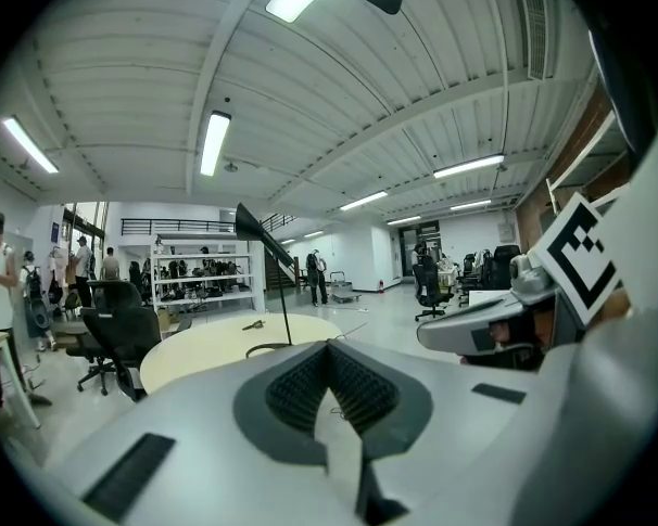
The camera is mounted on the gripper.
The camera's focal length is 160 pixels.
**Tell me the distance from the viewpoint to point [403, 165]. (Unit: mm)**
roughly 2867 mm

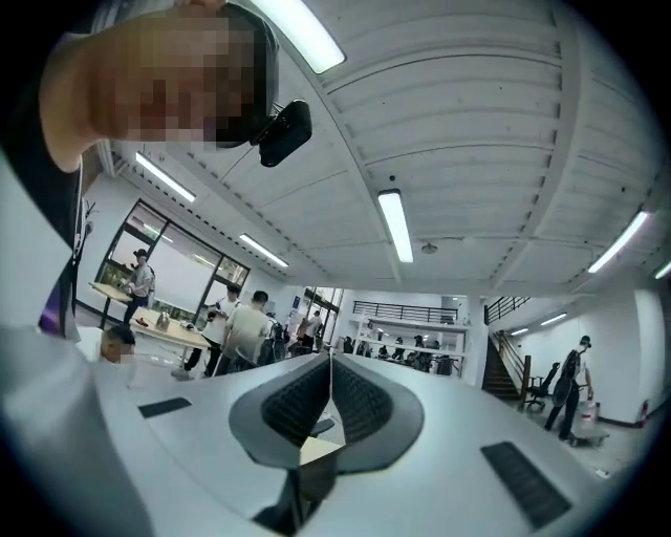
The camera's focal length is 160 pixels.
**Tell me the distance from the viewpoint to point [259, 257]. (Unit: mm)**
roughly 4682 mm

